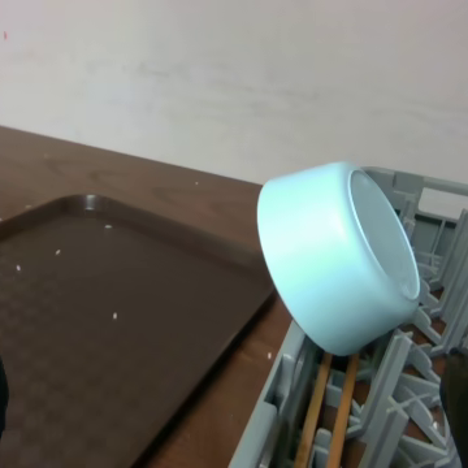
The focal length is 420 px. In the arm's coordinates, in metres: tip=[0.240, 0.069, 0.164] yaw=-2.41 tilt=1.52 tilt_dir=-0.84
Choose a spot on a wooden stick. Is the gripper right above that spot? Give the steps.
Wooden stick: at (304, 447)
Going straight down, the gripper lands: below the image
Error right in the image ≈ 0.052 m
Error up in the image ≈ 0.094 m
Image right, in the arm's axes = (cos(yaw), sin(yaw)) = (cos(-2.41), sin(-2.41)) = (-0.744, -0.668)
Image up, in the arm's axes = (-sin(yaw), cos(yaw)) = (0.668, -0.744)
Move = error right · image right + error up · image up = 0.052 · (-0.744, -0.668) + 0.094 · (0.668, -0.744) = (0.024, -0.105) m
New position = tip + move = (0.240, 0.069) + (0.024, -0.105) = (0.264, -0.036) m
Length of the move = √(0.024² + (-0.105)²) = 0.108 m
Lined up (within 0.02 m)? 0.108 ≥ 0.02, so no
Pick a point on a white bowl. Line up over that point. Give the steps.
White bowl: at (333, 239)
Going straight down, the gripper lands: below the image
Error right in the image ≈ 0.053 m
Error up in the image ≈ 0.119 m
Image right, in the arm's axes = (cos(yaw), sin(yaw)) = (cos(-2.41), sin(-2.41)) = (-0.744, -0.668)
Image up, in the arm's axes = (-sin(yaw), cos(yaw)) = (0.668, -0.744)
Move = error right · image right + error up · image up = 0.053 · (-0.744, -0.668) + 0.119 · (0.668, -0.744) = (0.040, -0.124) m
New position = tip + move = (0.240, 0.069) + (0.040, -0.124) = (0.280, -0.055) m
Length of the move = √(0.040² + (-0.124)²) = 0.130 m
Lined up already (within 0.02 m)? 0.130 ≥ 0.02, so no
